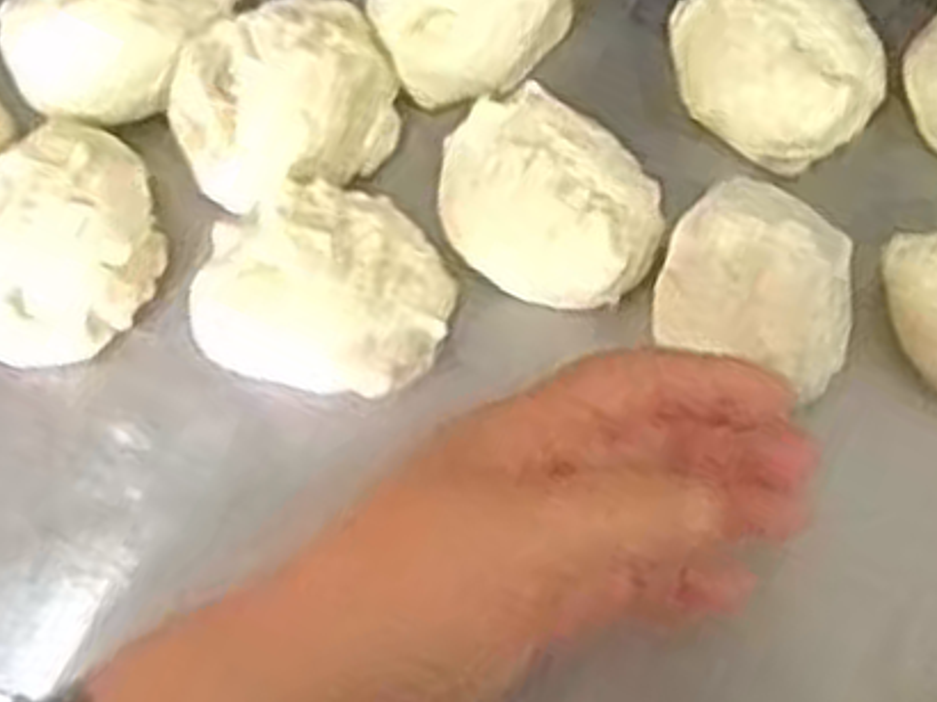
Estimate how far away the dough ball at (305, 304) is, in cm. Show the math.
Edges: (188, 291), (457, 291)
True span ≈ 8.5 cm
Span in the image = 457 - 188 = 269 px
Focal length ≈ 1630 px
Distance from the camera = focal length · true span / span in the image = 1630 · 8.5 / 269 = 51.5 cm
